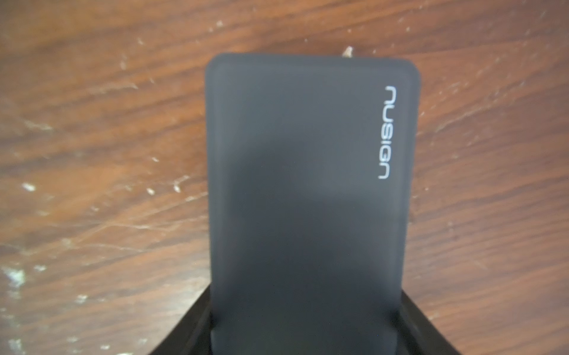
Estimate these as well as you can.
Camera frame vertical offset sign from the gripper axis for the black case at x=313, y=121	Up.
